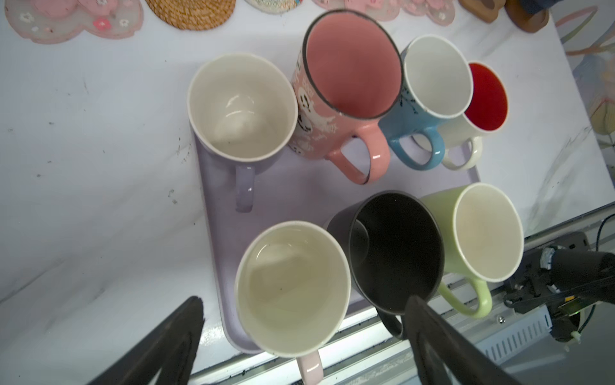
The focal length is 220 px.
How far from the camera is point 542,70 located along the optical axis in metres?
0.425

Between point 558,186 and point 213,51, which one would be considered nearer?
point 213,51

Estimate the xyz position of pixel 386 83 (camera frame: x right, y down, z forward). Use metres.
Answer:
(0.072, -0.085, 0.189)

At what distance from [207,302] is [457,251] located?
24.2cm

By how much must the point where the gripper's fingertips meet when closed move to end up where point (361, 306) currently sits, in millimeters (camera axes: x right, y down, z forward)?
(69, 82, 165)

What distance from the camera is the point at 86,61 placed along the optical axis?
0.229 metres

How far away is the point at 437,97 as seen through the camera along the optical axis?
0.783ft

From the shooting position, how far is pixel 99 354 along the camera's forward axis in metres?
0.196

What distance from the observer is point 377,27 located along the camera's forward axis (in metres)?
0.178

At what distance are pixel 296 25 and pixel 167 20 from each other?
0.161m

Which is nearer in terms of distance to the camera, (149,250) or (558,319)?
(149,250)

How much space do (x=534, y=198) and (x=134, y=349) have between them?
1.752 ft

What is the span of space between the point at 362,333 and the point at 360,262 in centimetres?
8.1

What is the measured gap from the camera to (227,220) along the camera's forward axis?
0.238 meters

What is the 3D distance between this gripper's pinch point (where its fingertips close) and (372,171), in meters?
0.117

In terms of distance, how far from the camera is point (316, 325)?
16.2 centimetres

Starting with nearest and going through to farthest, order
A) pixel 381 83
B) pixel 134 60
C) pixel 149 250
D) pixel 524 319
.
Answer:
pixel 381 83, pixel 149 250, pixel 134 60, pixel 524 319

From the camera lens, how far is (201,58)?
0.261m

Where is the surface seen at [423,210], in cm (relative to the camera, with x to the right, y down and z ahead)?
(10.2, 1.9, 18.5)

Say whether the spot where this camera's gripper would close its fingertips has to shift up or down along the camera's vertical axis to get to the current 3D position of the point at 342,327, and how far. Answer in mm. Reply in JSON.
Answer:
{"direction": "down", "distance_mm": 103}

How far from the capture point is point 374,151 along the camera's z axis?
0.171 meters

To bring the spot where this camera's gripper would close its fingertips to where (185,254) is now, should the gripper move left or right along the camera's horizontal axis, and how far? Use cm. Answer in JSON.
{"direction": "left", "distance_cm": 12.3}

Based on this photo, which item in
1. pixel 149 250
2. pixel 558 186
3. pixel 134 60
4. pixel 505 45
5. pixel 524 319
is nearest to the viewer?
pixel 149 250

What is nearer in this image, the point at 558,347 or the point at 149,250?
the point at 149,250

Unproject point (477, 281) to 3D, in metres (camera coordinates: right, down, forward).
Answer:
(0.158, 0.080, 0.196)

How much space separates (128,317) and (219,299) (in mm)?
82

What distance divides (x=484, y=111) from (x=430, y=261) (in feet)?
0.699
